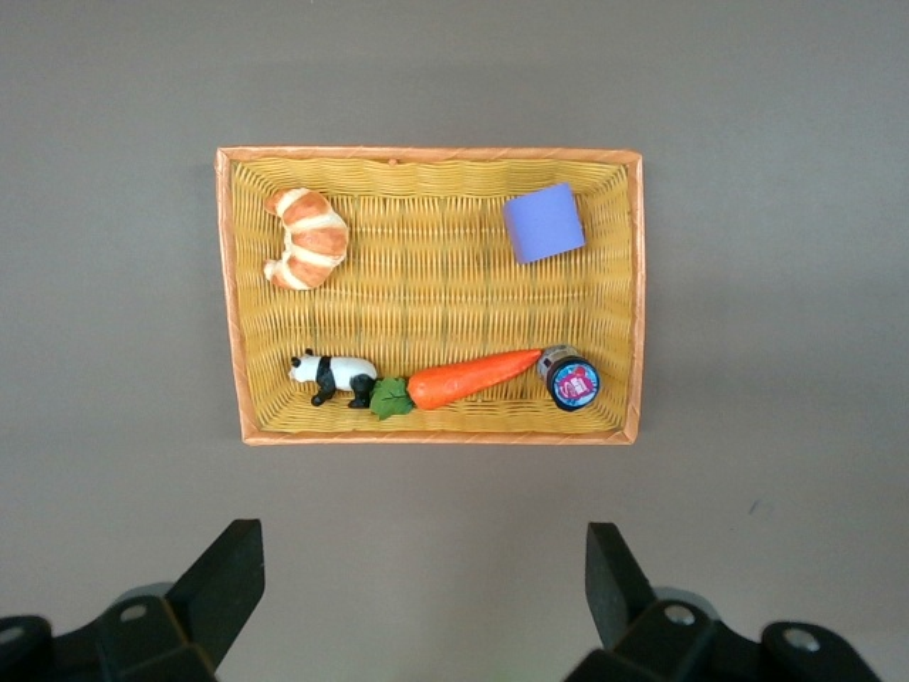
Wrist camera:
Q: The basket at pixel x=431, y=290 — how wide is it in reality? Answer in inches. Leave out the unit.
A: 10.9
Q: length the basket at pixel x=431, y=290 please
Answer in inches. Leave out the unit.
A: 15.6
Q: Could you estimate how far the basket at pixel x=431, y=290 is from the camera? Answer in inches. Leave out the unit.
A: 22.9
